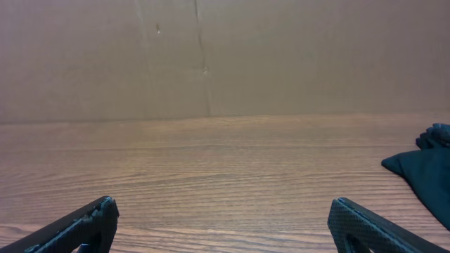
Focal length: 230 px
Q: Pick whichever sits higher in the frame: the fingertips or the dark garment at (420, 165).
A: In the frame, the dark garment at (420, 165) appears higher than the fingertips.
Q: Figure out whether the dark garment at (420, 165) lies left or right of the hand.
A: Going by the photo, right.
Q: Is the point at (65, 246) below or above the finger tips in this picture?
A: The point at (65, 246) appears below the finger tips in the picture.
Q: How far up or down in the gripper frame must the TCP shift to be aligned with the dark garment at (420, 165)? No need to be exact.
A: It's 13 centimeters down in the gripper's frame.
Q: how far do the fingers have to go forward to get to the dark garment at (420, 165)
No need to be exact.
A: 23 centimeters forward.
